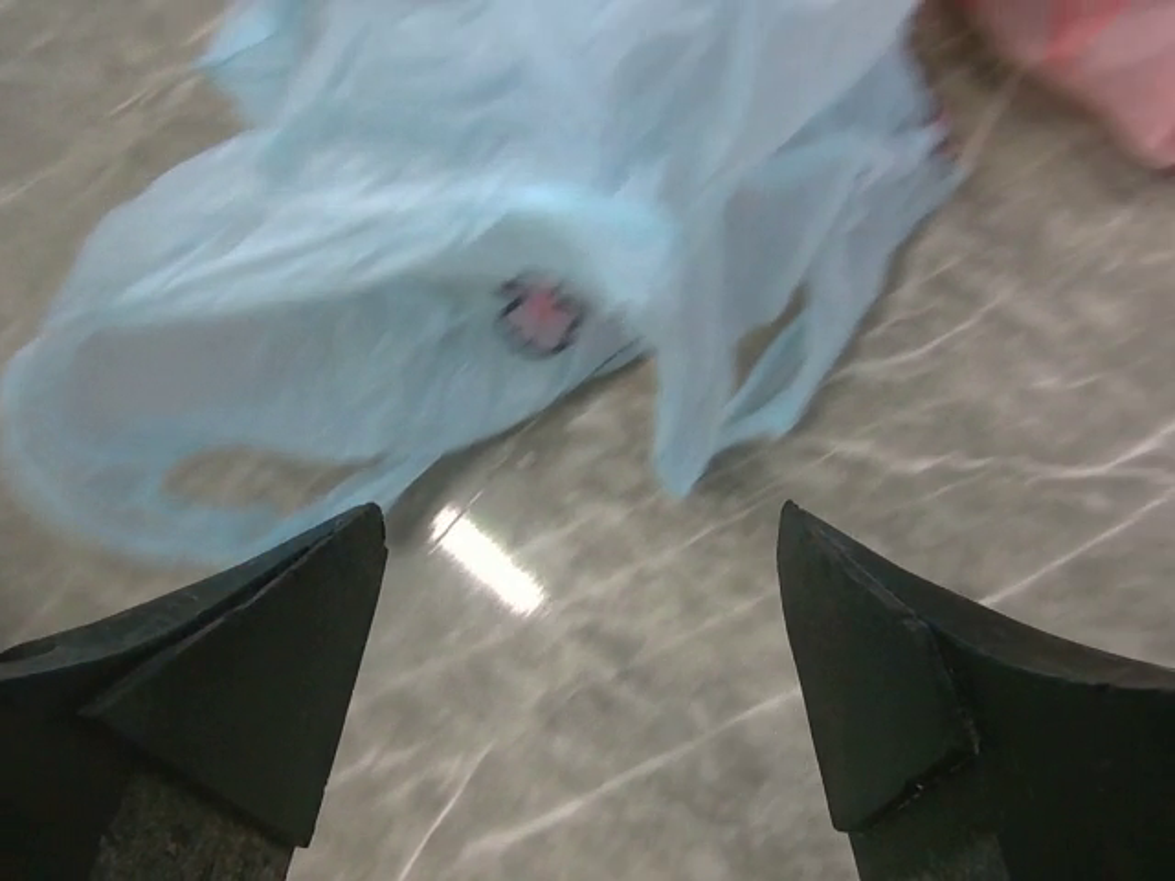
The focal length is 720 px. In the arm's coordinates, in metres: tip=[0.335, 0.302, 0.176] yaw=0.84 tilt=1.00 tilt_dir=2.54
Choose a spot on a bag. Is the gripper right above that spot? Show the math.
Bag: pixel (1098, 50)
Spot straight below the gripper: (666, 522)
Error right in the image ≈ 0.155 m
Error up in the image ≈ 0.161 m
Image right, in the arm's axes = (cos(yaw), sin(yaw)) = (cos(0.84), sin(0.84)) = (0.667, 0.745)
Image up, in the arm's axes = (-sin(yaw), cos(yaw)) = (-0.745, 0.667)
Move = error right * image right + error up * image up = 0.155 * (0.667, 0.745) + 0.161 * (-0.745, 0.667) = (-0.017, 0.223) m
Target = tip + move = (0.335, 0.302) + (-0.017, 0.223) = (0.318, 0.525) m
Distance to move = sqrt((-0.017)^2 + 0.223^2) = 0.224 m
Lined up (within 0.02 m)? 0.224 >= 0.02, so no
